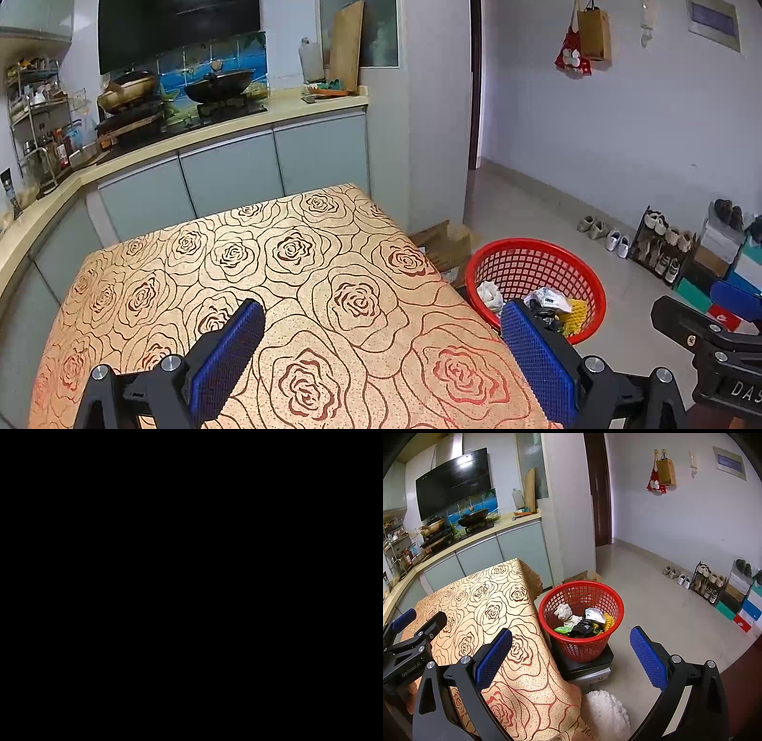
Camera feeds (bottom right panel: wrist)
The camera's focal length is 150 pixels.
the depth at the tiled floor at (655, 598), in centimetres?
approximately 124.5 centimetres
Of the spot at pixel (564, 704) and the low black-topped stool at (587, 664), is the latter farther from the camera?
yes
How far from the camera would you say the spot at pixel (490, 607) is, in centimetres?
approximately 37.4 centimetres
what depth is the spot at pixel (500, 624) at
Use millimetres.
approximately 319 millimetres
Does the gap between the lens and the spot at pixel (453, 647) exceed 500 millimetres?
no
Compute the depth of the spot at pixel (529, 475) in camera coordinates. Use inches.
approximately 35.8 inches
